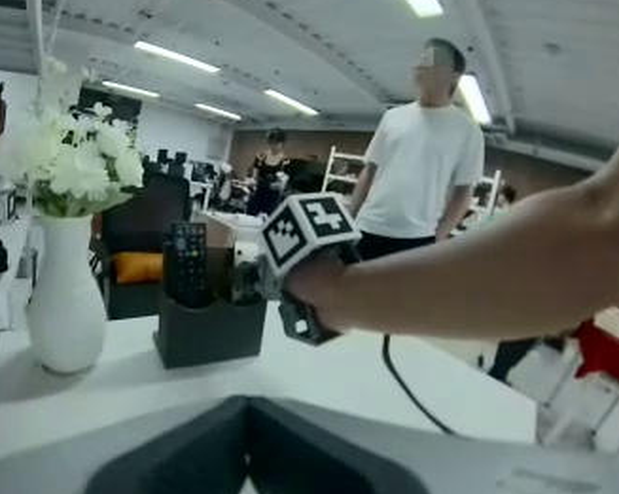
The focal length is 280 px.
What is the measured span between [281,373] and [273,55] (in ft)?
14.09

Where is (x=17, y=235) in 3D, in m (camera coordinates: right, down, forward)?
(-1.251, -0.066, 0.839)

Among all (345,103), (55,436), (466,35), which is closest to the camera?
(55,436)

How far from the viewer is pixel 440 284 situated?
9.64 inches

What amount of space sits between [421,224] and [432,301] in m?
1.06

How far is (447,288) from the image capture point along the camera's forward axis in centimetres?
24.2

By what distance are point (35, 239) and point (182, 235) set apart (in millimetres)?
3139

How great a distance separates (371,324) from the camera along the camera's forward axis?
11.21 inches

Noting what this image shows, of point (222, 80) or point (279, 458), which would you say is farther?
point (222, 80)

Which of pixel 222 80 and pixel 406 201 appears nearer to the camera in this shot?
pixel 406 201

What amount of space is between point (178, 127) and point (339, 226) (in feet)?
17.77

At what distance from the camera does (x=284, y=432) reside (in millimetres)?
81

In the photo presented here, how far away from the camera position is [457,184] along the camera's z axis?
1194 mm

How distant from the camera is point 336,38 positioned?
118.91 inches

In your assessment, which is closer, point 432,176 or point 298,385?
point 298,385

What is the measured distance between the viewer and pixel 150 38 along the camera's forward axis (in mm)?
3195

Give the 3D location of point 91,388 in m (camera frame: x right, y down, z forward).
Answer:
(-0.251, 0.173, 0.252)

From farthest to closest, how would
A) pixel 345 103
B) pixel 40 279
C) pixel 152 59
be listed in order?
pixel 345 103 → pixel 152 59 → pixel 40 279

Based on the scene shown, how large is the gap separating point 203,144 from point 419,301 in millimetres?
5483

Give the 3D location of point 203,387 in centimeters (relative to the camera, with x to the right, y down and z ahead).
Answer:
(-13.4, 18.8, 33.5)

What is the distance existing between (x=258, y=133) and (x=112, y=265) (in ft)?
14.05

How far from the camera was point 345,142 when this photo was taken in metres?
5.07

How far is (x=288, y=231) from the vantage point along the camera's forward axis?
30.0 cm
